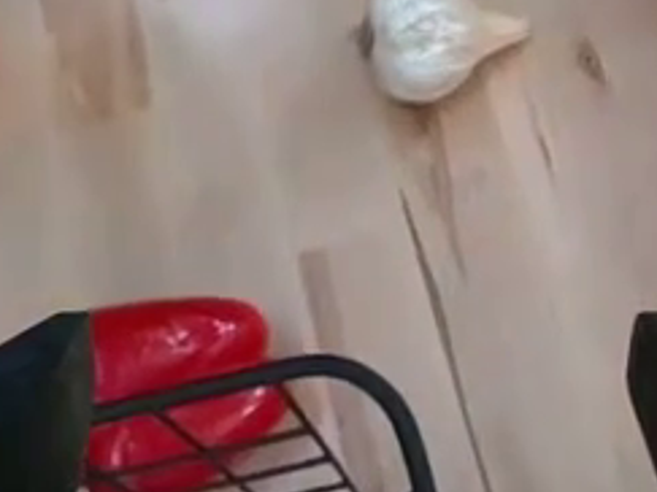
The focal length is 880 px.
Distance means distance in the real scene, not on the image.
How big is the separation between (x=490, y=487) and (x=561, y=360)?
4.9 centimetres

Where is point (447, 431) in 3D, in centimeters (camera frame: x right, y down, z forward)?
(4.0, 6.3, 30.3)

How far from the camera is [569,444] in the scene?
0.972ft

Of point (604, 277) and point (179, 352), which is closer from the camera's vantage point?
point (179, 352)

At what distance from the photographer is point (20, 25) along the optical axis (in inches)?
15.07

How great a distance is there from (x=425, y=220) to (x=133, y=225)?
0.114 metres

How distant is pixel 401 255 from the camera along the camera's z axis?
32.4cm

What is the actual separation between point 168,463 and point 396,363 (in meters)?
0.099

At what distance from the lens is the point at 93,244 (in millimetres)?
346

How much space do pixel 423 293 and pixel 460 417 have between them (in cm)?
4.5

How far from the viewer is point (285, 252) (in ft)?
1.088

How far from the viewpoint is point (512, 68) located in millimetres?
338

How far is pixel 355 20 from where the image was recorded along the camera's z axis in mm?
355

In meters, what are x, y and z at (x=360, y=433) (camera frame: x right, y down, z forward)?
(0.011, 0.065, 0.308)

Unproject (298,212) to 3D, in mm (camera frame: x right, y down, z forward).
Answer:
(-12, -13, 336)

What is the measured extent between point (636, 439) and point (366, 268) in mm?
108

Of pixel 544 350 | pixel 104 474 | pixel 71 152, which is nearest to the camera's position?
pixel 104 474

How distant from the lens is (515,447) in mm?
298

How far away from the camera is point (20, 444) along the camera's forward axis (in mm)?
83

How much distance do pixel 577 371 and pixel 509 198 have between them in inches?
2.60

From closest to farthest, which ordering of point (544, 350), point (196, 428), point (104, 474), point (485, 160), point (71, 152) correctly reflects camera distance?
1. point (104, 474)
2. point (196, 428)
3. point (544, 350)
4. point (485, 160)
5. point (71, 152)

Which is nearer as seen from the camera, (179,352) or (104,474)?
(104,474)

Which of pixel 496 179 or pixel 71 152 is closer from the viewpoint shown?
pixel 496 179
